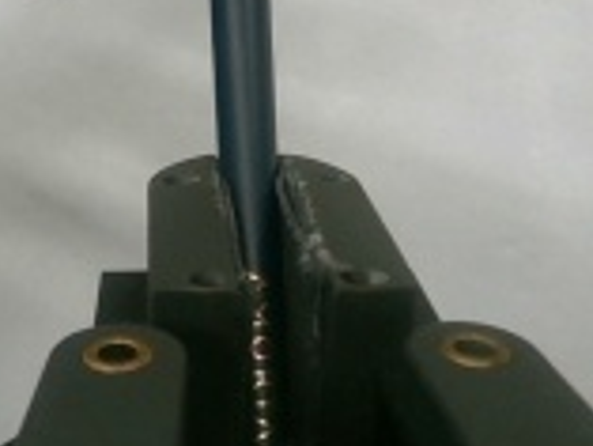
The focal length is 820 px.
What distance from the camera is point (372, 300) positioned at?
0.260ft

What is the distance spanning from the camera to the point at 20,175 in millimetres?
252

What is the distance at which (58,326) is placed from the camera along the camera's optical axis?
8.12 inches

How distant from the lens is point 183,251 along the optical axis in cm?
8.7

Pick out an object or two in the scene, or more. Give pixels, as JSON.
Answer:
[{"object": "pen", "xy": [243, 85]}]

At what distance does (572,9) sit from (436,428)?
0.16m

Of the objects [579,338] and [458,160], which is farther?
[458,160]

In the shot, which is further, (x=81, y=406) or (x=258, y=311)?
(x=258, y=311)

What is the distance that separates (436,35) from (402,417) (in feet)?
0.53

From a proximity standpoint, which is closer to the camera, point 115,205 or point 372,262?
point 372,262

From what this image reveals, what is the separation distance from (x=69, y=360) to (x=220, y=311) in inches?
0.63

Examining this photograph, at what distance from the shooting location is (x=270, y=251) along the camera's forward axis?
0.329ft

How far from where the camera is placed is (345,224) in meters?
0.09

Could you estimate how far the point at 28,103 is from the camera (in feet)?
0.91

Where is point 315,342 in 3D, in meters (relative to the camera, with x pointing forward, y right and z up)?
(0.082, 0.002, -0.012)

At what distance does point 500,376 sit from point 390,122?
140 mm

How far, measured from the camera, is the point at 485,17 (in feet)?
0.72

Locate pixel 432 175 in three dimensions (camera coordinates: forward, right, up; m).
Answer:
(0.192, 0.030, 0.011)
